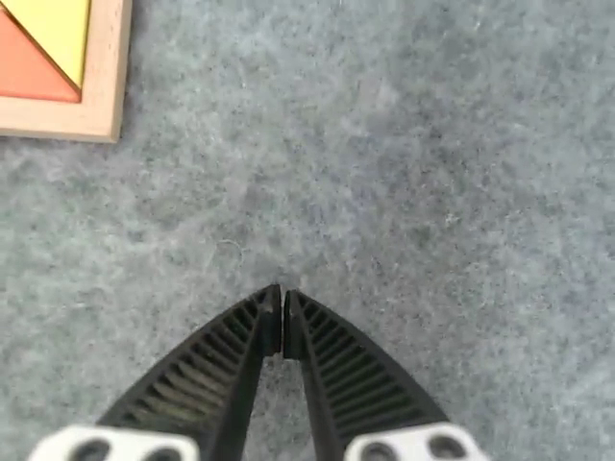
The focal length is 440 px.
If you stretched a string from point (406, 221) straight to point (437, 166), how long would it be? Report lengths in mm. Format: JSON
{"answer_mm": 21}
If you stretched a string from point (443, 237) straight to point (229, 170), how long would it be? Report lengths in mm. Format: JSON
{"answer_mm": 73}
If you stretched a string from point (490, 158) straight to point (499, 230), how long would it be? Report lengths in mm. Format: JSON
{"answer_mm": 24}
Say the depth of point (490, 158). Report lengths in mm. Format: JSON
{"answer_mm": 147}
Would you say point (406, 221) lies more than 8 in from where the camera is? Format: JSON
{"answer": false}
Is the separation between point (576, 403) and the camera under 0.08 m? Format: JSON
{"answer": false}
